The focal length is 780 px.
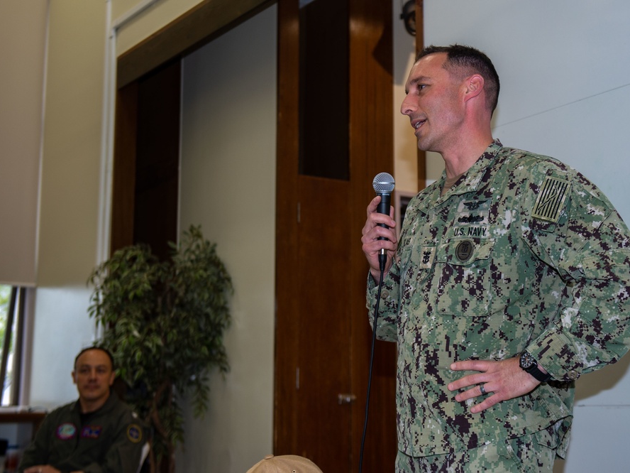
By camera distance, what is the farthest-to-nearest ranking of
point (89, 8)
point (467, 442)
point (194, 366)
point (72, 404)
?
point (89, 8) > point (194, 366) > point (72, 404) > point (467, 442)

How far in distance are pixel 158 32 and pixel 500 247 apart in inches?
166

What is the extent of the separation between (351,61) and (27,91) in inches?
124

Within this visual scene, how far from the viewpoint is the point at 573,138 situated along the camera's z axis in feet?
7.53

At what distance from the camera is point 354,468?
4.89 m

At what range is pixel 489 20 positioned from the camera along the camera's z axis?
263 centimetres

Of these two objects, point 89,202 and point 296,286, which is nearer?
point 296,286

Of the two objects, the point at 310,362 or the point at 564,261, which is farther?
the point at 310,362

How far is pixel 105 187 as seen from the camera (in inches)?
233

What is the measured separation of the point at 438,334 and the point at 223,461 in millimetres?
3720

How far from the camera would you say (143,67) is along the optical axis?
5528mm

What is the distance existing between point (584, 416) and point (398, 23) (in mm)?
4056

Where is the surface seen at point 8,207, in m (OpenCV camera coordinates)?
(-2.60, -0.25, 6.60)

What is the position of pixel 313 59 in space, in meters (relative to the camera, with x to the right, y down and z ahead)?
(-0.01, -1.19, 5.20)

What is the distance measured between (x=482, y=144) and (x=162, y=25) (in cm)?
395

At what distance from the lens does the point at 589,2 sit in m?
2.28

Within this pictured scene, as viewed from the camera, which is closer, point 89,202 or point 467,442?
point 467,442

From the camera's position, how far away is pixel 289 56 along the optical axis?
5.03 meters

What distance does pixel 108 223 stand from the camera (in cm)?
583

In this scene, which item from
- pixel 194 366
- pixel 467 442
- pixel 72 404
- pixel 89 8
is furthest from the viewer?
pixel 89 8

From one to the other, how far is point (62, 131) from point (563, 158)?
5173 mm

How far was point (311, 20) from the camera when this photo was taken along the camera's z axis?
205 inches

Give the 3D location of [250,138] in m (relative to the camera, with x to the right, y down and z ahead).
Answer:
(-0.44, -0.67, 5.28)
